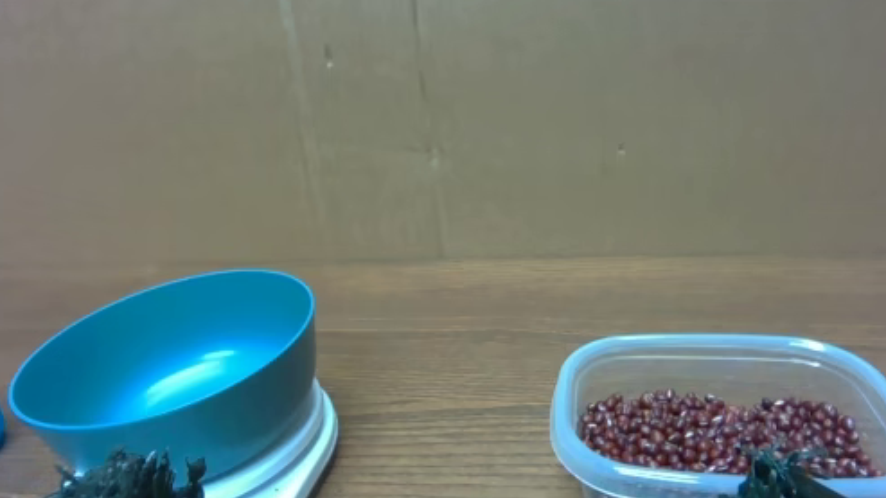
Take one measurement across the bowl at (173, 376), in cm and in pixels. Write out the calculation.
Real size ≈ 16.5 cm
Edge pixels: (18, 373), (313, 373)
Size in the image = 313 - 18 = 295 px
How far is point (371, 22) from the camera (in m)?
0.57
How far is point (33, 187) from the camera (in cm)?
74.6
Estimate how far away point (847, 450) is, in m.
0.28
